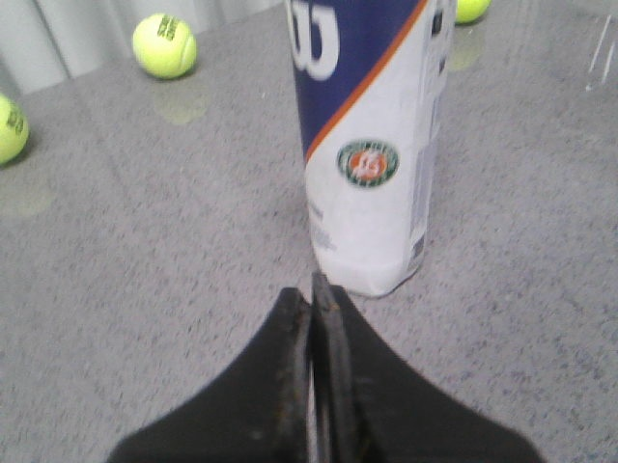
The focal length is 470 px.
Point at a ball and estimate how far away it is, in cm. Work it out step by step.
Pixel: (164, 40)
Edge pixels: (137, 59), (191, 32)
Apparent size = √((191 - 137)² + (59 - 32)²) = 60 px
Physical size ≈ 6.6 cm
Depth = focal length · physical size / apparent size = 470 · 6.6 / 60 = 51.7 cm
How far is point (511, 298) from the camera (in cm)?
29.4
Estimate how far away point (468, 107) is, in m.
0.451
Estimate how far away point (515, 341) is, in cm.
27.3
